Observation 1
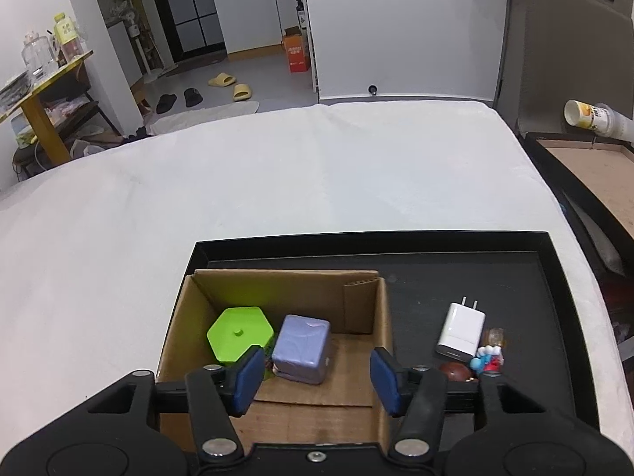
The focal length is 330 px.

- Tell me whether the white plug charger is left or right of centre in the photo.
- right
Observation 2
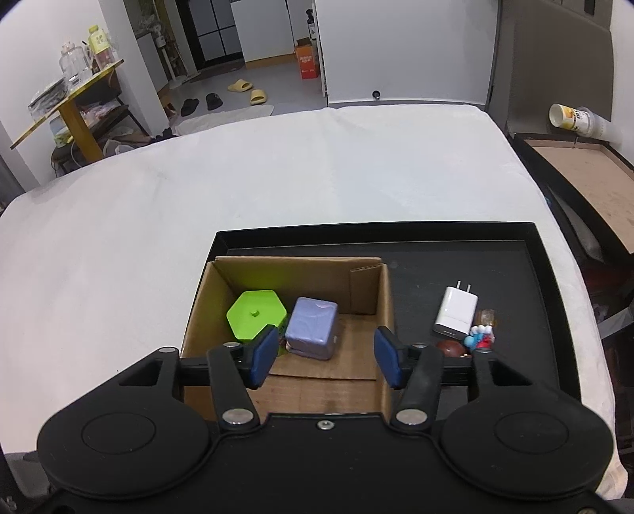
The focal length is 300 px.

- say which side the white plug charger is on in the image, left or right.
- right
